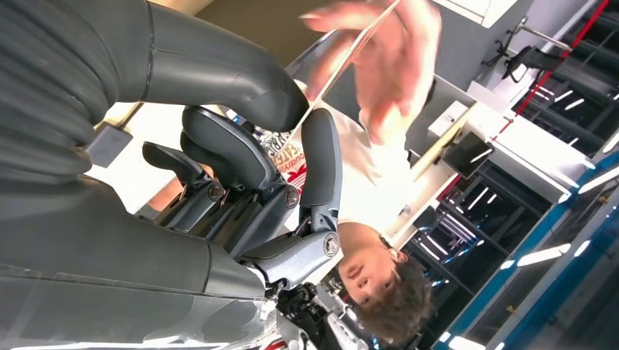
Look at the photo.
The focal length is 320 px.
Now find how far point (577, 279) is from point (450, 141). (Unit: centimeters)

214

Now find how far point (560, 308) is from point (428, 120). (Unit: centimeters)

247

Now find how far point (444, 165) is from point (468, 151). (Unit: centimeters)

22

